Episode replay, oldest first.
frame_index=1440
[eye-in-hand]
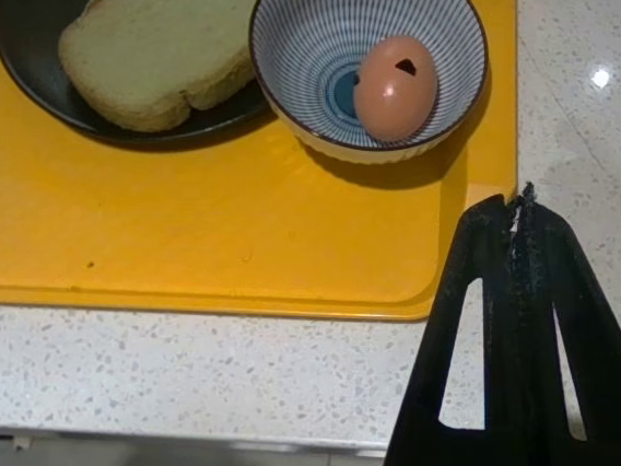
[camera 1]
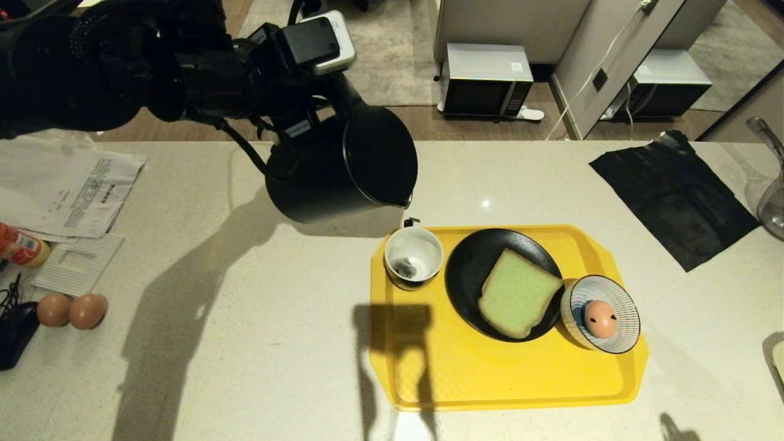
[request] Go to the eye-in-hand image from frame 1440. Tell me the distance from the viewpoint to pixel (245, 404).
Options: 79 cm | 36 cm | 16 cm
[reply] 36 cm
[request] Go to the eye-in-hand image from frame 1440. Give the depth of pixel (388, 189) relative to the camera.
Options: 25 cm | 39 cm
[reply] 39 cm
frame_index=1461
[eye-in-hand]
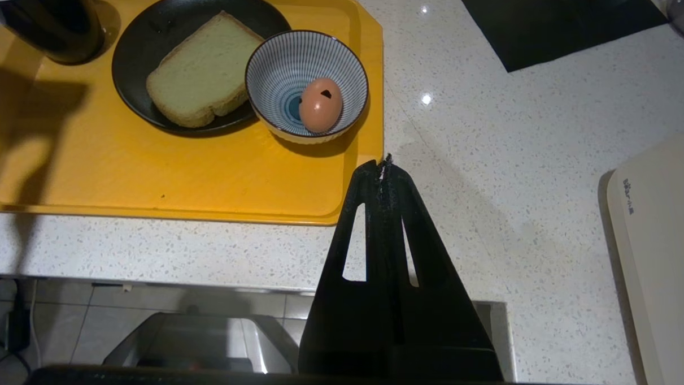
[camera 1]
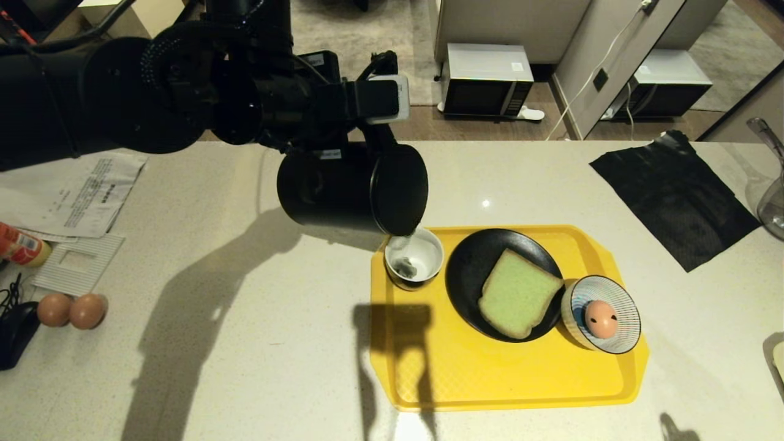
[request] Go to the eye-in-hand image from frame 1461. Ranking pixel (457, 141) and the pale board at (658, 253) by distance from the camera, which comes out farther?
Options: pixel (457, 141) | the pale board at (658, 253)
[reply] pixel (457, 141)
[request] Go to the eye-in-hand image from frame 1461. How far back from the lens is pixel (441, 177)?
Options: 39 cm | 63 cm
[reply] 39 cm
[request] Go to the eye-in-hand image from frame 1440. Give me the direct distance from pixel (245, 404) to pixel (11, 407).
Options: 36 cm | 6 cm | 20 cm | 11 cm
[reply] 11 cm
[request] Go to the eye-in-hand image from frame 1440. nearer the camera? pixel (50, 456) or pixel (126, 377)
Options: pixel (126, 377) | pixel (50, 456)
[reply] pixel (126, 377)
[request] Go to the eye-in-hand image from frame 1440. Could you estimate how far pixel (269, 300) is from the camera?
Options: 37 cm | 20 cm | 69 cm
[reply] 37 cm
